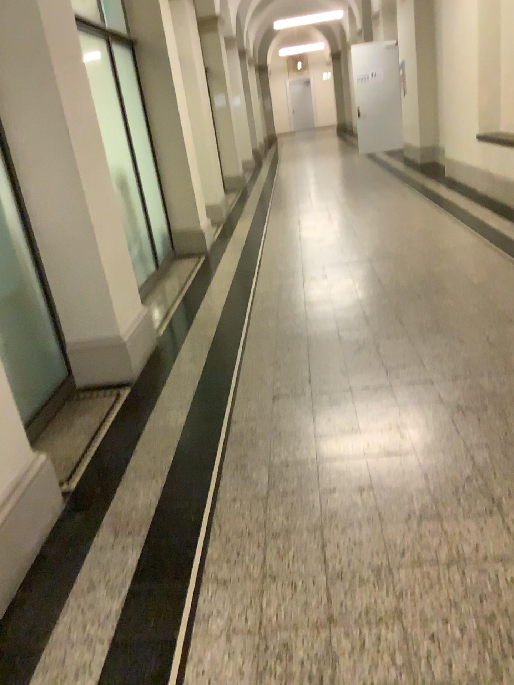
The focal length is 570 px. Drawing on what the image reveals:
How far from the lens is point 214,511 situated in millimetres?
2215

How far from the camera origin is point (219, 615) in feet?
5.70

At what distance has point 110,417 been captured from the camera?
3096mm

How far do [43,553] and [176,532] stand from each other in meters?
0.50

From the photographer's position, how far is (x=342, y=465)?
7.81ft

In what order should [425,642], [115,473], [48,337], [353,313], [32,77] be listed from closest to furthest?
[425,642]
[115,473]
[32,77]
[48,337]
[353,313]

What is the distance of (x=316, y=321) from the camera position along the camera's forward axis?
407cm

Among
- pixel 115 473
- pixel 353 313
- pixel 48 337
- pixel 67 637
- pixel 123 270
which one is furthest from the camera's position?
pixel 353 313

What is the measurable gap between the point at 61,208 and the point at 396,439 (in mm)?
2096

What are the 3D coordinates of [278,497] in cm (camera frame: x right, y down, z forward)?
(9, 64, 224)

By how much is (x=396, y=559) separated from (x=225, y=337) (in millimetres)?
2389

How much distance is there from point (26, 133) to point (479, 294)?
3.12 meters

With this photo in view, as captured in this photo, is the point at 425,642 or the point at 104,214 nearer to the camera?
the point at 425,642

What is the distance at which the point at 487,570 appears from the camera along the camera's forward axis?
1.75 m

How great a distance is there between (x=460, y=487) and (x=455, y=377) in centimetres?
94

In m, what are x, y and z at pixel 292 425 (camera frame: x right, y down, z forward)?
(0.17, 0.44, 2.74)

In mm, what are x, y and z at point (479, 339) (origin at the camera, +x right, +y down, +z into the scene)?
(1324, 29, 3365)

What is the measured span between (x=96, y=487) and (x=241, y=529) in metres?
0.76

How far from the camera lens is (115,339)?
3.33 meters

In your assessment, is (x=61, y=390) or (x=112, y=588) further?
(x=61, y=390)

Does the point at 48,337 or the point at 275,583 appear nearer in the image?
the point at 275,583

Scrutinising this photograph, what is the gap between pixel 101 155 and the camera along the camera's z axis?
3410 millimetres

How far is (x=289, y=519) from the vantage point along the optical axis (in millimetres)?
2107
